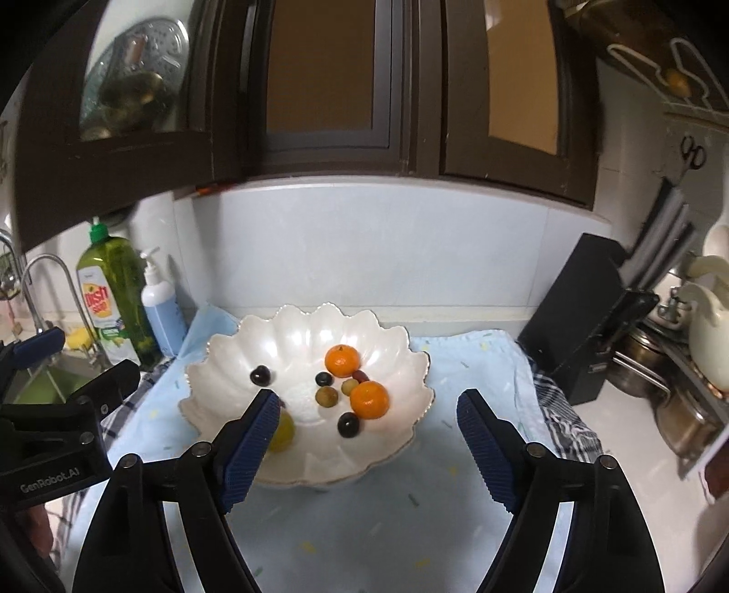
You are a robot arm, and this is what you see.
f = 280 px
<question>What is the distance between point <171, 133> and point <375, 143>, measured point to point in inches? Format: JSON</question>
<answer>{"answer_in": 13.5}</answer>
<question>How far apart are point <467, 266> and point <395, 549> in real space, point to point in inches? Format: JSON</question>
<answer>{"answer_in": 15.1}</answer>
<question>Tell me the distance from the viewpoint to point <199, 408>. I need it in inches. Format: JSON</question>
<answer>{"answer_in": 10.0}</answer>
